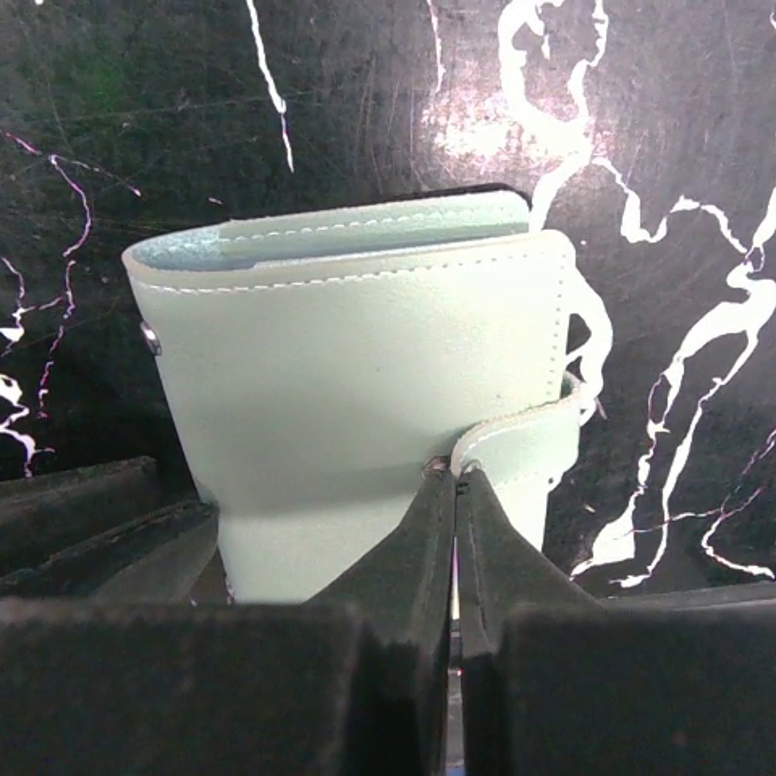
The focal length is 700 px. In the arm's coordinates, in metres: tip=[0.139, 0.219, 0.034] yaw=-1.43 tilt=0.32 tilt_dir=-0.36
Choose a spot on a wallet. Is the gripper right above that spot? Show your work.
Wallet: at (356, 327)
Where the gripper would land: (442, 426)
Offset right in the image ≈ -0.018 m
Offset up in the image ≈ 0.037 m
Image right, in the arm's axes = (cos(yaw), sin(yaw)) = (cos(-1.43), sin(-1.43)) = (0.140, -0.990)
Image up, in the arm's axes = (-sin(yaw), cos(yaw)) = (0.990, 0.140)
Move = offset right × image right + offset up × image up = -0.018 × (0.140, -0.990) + 0.037 × (0.990, 0.140) = (0.034, 0.023) m
Target = tip + move = (0.139, 0.219) + (0.034, 0.023) = (0.173, 0.242) m
Length of the move = √(0.034² + 0.023²) = 0.041 m
Lined up (within 0.02 m)? 0.041 ≥ 0.02, so no
